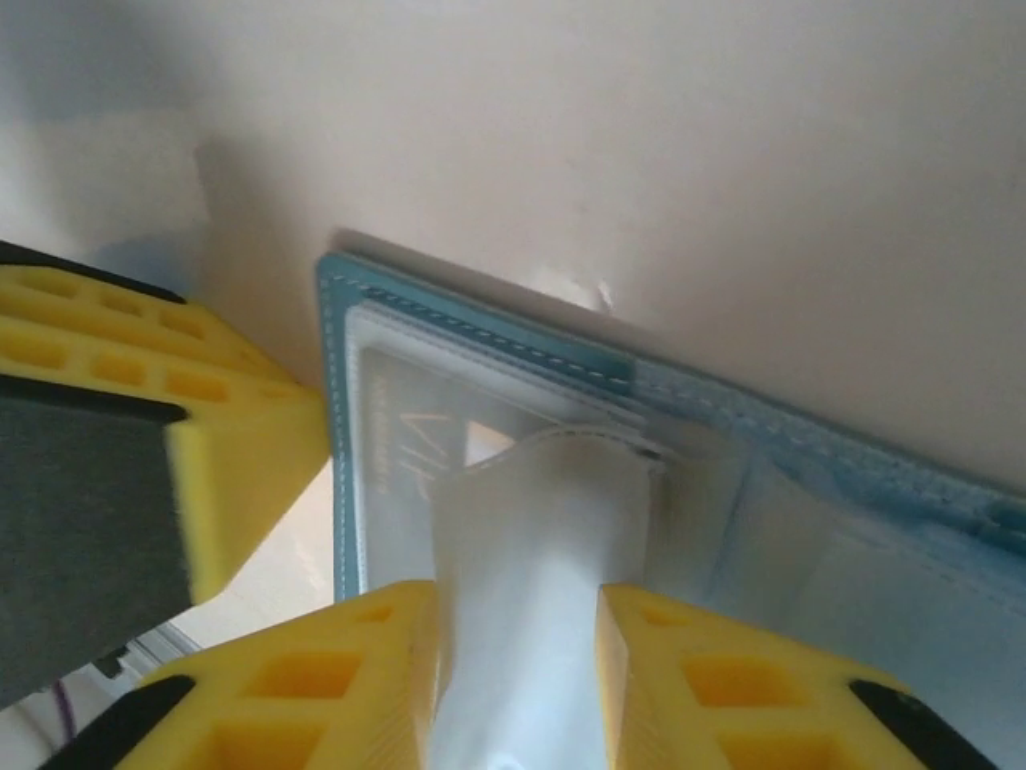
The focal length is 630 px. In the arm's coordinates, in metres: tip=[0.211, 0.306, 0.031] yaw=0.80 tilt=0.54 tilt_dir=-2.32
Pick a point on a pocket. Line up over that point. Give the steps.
Pocket: pixel (545, 498)
Going straight down, the gripper lands at: (561, 556)
Gap right in the picture: about -0.003 m
Gap up in the picture: about 0.011 m
Picture right, in the arm's axes = (cos(yaw), sin(yaw)) = (cos(0.80), sin(0.80)) = (0.697, 0.717)
Picture up, in the arm's axes = (-sin(yaw), cos(yaw)) = (-0.717, 0.697)
Move = gap right * picture right + gap up * picture up = -0.003 * (0.697, 0.717) + 0.011 * (-0.717, 0.697) = (-0.010, 0.006) m
Target = tip + move = (0.211, 0.306) + (-0.010, 0.006) = (0.201, 0.312) m
Distance to move = sqrt((-0.010)^2 + 0.006^2) = 0.012 m
Lined up before moving (within 0.02 m)? 0.012 < 0.02, so yes
